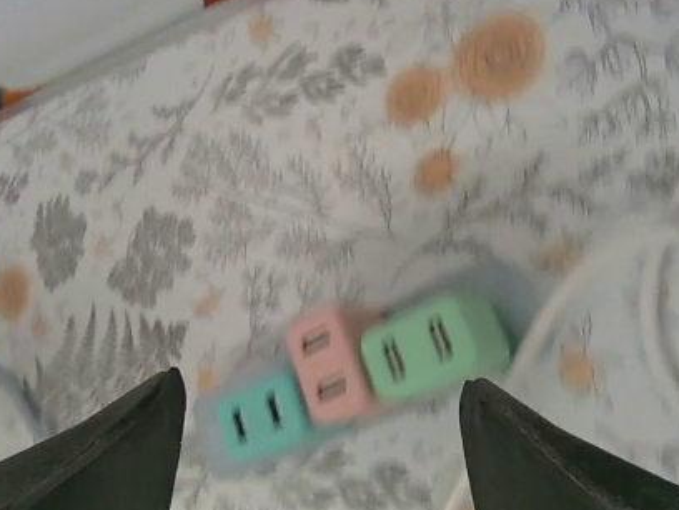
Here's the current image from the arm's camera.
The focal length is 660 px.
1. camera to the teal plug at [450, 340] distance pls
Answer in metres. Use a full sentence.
The estimated depth of the teal plug at [450, 340] from the camera is 0.213 metres.
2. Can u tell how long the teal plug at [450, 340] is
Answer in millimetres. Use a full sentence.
Based on the photo, the length of the teal plug at [450, 340] is estimated at 48 millimetres.
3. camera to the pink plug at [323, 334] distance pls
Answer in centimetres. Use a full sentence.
Seen from the camera, the pink plug at [323, 334] lies at a depth of 24.0 centimetres.
